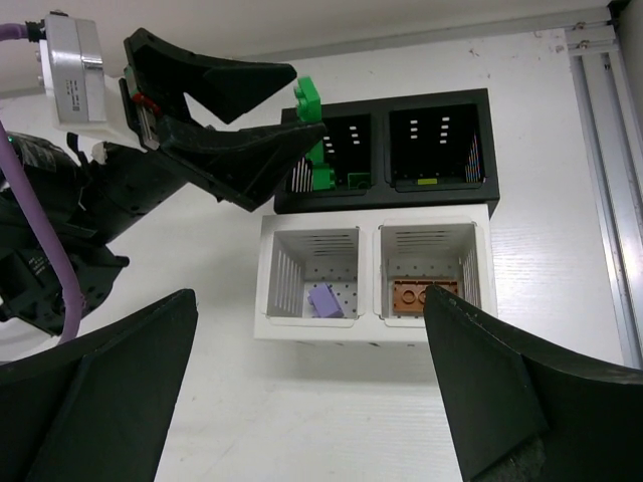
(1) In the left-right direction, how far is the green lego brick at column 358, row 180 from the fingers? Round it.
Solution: It comes to 4 centimeters to the right.
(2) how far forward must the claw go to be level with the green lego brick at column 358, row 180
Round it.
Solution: 25 centimeters or so.
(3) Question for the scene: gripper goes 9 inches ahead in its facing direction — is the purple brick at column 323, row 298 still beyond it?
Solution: No
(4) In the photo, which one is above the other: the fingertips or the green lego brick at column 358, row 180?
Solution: The green lego brick at column 358, row 180 appears above the fingertips in the photo.
